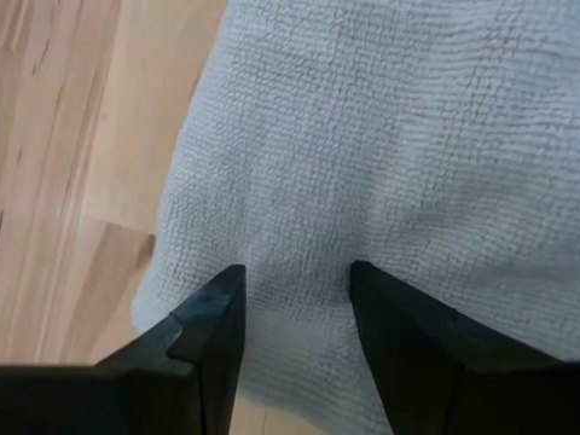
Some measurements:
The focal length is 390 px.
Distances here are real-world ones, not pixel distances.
range the spot at pixel (452, 157) to the spot at pixel (120, 97):
11.5 centimetres.
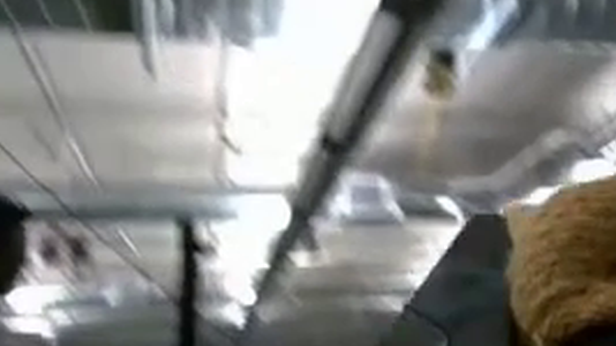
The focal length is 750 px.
range the spot at pixel (391, 5) to the spot at pixel (587, 10):
117.0 centimetres.
